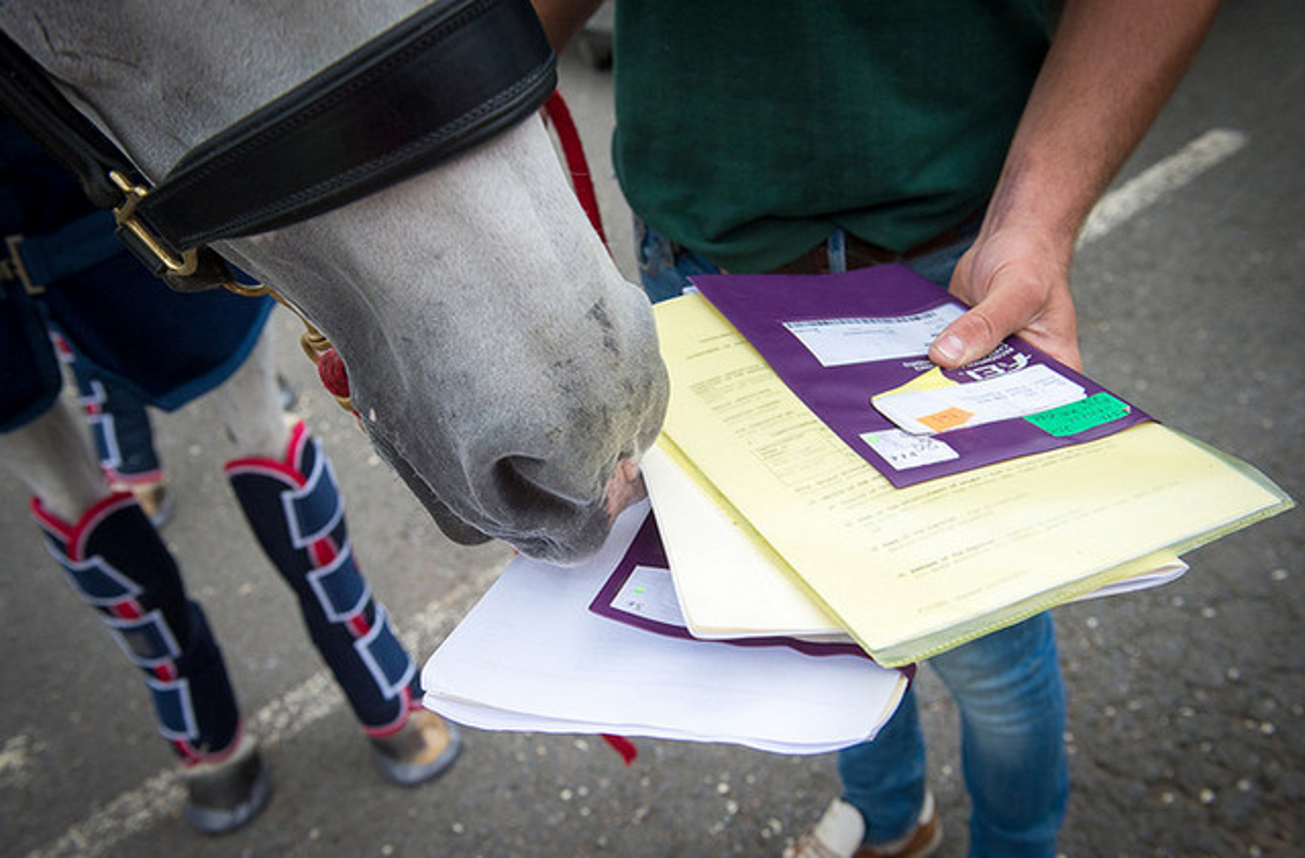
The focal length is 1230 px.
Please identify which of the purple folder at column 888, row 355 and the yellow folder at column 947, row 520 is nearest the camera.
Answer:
yellow folder
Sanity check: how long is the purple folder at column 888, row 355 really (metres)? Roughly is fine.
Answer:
0.25
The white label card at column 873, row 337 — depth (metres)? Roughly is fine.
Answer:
0.69
